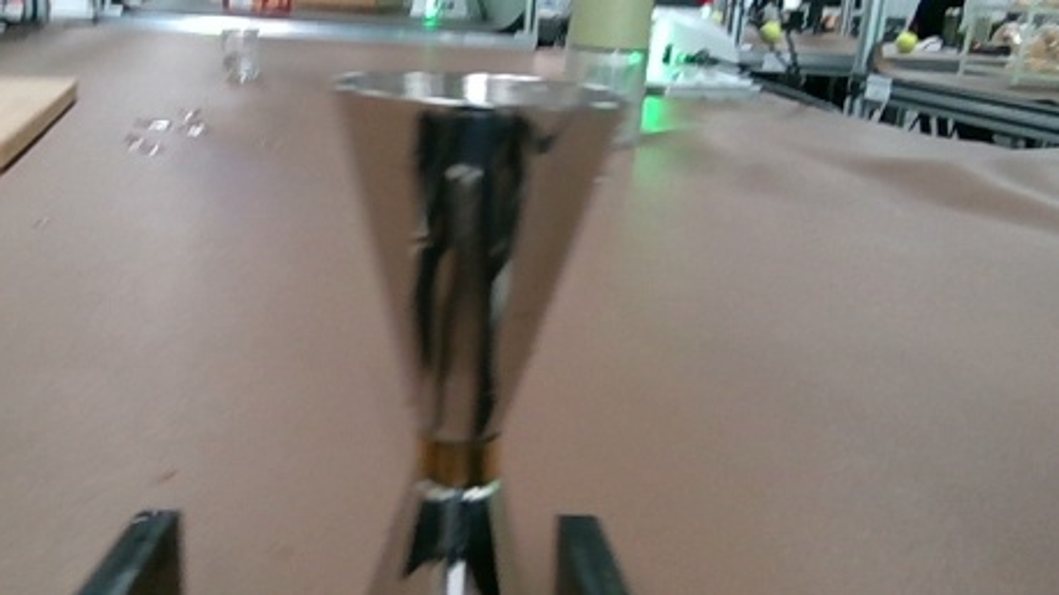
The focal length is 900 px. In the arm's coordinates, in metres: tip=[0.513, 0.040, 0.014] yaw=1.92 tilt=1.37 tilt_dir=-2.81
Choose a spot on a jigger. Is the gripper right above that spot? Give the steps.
Jigger: pixel (476, 165)
Where the gripper would land: (368, 550)
Gap right in the picture ≈ 0.014 m
Gap up in the picture ≈ -0.015 m (measured in the arm's xy plane; from this camera angle, the point appears above the landing spot)
Picture right, in the arm's axes = (cos(yaw), sin(yaw)) = (cos(1.92), sin(1.92)) = (-0.342, 0.940)
Picture up, in the arm's axes = (-sin(yaw), cos(yaw)) = (-0.940, -0.342)
Move = gap right · picture right + gap up · picture up = 0.014 · (-0.342, 0.940) + (-0.015) · (-0.940, -0.342) = (0.009, 0.018) m
New position = tip + move = (0.513, 0.040) + (0.009, 0.018) = (0.522, 0.058) m
Distance to move = √(0.009² + 0.018²) = 0.02012 m
Lined up (within 0.02 m)? 0.02012 ≥ 0.02, so no
